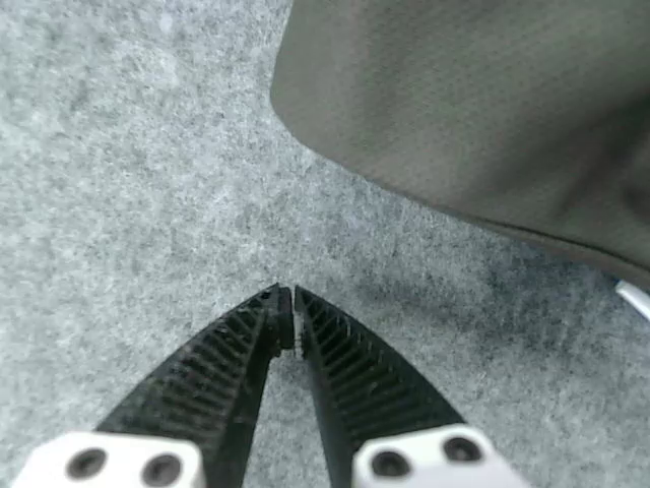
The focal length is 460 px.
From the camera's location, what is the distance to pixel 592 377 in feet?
0.484

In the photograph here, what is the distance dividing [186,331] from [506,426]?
102 millimetres

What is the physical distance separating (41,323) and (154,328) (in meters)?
0.031

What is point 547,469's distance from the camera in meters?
0.145

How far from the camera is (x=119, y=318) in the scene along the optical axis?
131 mm

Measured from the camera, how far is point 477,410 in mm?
143

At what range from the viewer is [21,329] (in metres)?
0.129

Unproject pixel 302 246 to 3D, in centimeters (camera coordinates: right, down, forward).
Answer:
(-0.5, 0.3, 13.8)

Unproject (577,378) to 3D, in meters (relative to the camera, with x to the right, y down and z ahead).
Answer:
(0.082, 0.045, 0.147)

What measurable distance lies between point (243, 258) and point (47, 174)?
0.060m

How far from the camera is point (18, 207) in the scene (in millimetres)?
130

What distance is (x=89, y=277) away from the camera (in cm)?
13.1

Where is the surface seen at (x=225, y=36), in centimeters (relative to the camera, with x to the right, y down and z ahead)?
(-2.8, -6.0, 13.8)

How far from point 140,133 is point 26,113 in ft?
0.103

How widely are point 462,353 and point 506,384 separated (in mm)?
17

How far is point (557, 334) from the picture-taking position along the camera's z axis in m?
0.147

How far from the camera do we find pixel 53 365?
129mm

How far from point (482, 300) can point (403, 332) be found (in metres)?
0.027
